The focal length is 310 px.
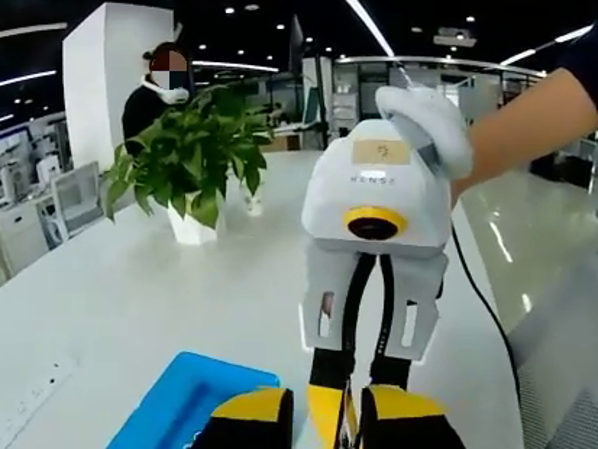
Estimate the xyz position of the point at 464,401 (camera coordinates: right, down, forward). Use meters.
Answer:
(0.171, 0.184, 0.247)

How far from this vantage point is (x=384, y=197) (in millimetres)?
120

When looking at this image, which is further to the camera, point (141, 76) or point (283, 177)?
point (141, 76)

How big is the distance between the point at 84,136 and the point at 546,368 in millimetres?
3818

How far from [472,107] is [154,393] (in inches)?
242.19

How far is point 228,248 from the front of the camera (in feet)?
2.128

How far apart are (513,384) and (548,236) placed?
2.962 m

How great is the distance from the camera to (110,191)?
0.533 m

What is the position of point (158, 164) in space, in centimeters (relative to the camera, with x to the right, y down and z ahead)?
(-27.5, -12.1, 54.8)

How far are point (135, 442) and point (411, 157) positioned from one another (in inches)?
12.76

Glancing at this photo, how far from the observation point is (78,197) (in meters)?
2.002

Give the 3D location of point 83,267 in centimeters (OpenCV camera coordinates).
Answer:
(-55.3, 9.4, 63.4)

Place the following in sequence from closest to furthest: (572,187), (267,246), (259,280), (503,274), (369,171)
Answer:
(369,171) < (259,280) < (267,246) < (503,274) < (572,187)

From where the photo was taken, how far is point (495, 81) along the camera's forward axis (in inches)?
175.48

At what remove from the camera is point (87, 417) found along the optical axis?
251 millimetres

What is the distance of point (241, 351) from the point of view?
36.4 centimetres

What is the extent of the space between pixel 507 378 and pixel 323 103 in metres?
1.841

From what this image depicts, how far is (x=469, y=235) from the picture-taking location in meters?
0.602

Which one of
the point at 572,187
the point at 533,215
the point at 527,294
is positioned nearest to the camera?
the point at 527,294

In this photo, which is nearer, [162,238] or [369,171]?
[369,171]

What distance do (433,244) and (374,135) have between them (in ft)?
0.204

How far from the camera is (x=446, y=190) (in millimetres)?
140
